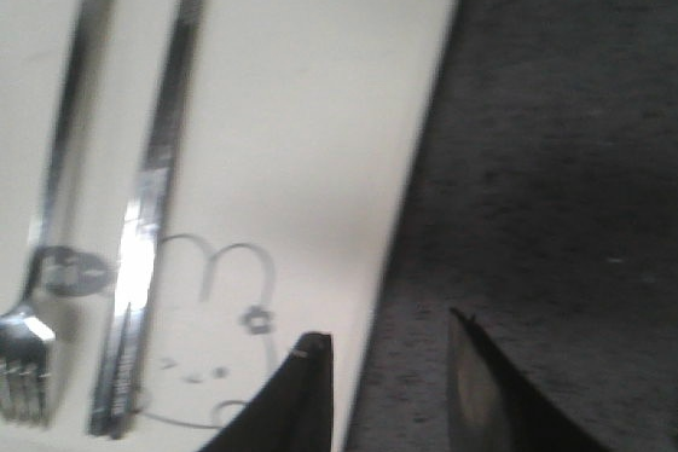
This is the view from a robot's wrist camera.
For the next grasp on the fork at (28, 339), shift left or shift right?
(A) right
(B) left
(B) left
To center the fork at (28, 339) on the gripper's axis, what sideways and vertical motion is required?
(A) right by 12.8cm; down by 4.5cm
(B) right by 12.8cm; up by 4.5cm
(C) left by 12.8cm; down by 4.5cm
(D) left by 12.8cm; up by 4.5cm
(C) left by 12.8cm; down by 4.5cm
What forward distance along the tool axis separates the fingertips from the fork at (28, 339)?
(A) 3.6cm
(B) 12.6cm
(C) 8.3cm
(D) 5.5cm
(C) 8.3cm
